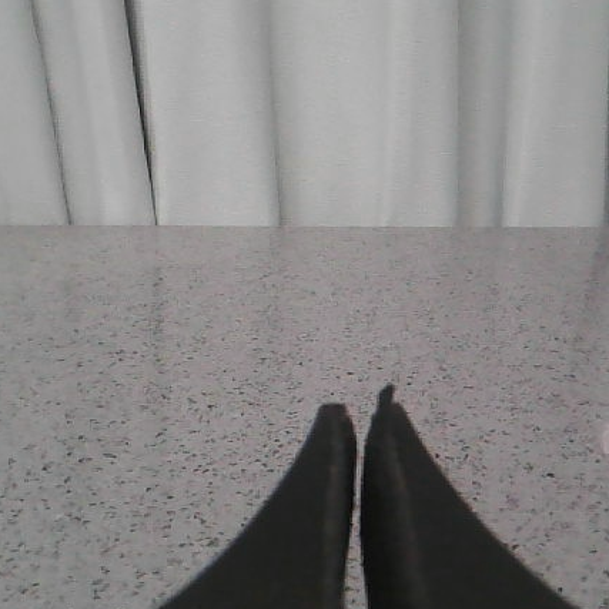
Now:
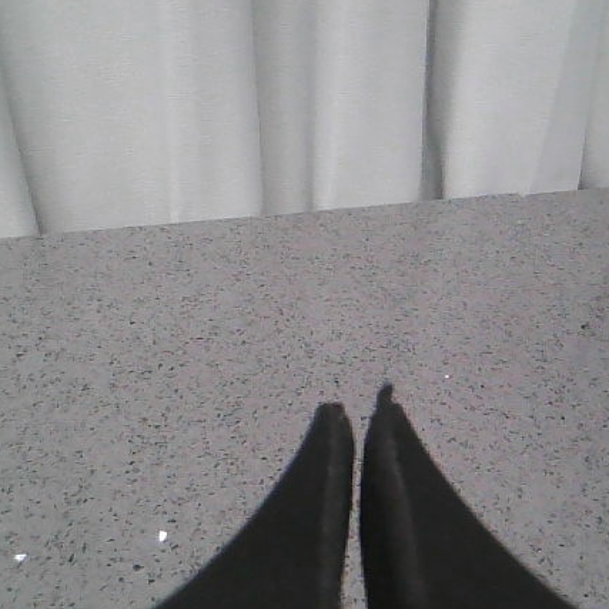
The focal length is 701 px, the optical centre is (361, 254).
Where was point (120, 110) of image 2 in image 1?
[353, 123]
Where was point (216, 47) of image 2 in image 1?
[431, 66]
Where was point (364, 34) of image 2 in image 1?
[552, 61]
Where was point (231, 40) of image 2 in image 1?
[443, 62]
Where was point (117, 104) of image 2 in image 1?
[351, 118]
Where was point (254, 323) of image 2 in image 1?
[448, 268]
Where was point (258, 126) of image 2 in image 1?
[459, 141]
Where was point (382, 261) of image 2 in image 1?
[564, 247]
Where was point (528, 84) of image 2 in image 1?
out of view
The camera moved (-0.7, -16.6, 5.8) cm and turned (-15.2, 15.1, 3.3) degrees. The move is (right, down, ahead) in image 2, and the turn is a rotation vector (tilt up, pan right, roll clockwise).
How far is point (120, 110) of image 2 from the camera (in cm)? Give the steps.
Match in image 1: (353, 123)
Lens distortion: small
Corrected for the turn = (353, 123) rotated by (15.2, -15.1, -3.3) degrees = (138, -90)
Shift in y = -90 - 110 = -200 px
Pixels from centre = -90 - 254 = -344 px
Depth = (focal length * move down - pixels from centre * move ahead) / shift = (701 * (-16.6) - (-344) * 5.8) / (-200) = (-11636.6 - (-1995.2)) / (-200) = -9641.4 / (-200) = 48.2 cm
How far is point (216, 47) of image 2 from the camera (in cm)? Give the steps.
Match in image 1: (431, 66)
Lens distortion: small
Corrected for the turn = (431, 66) rotated by (15.2, -15.1, -3.3) degrees = (223, -157)
Shift in y = -157 - 47 = -204 px
Pixels from centre = -157 - 254 = -411 px
Depth = (focal length * move down - pixels from centre * move ahead) / shift = (701 * (-16.6) - (-411) * 5.8) / (-204) = (-11636.6 - (-2383.8)) / (-204) = -9252.8 / (-204) = 45.4 cm
